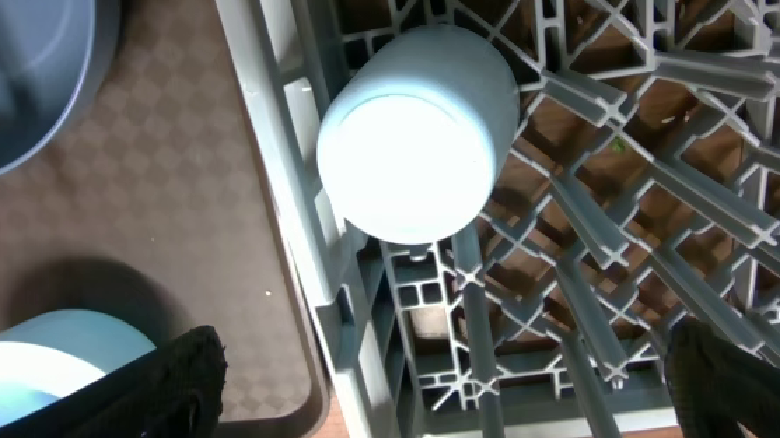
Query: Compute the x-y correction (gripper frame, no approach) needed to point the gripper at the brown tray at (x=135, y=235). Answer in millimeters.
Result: left 174 mm, down 58 mm
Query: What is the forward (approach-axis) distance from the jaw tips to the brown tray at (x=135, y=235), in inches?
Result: 6.1 in
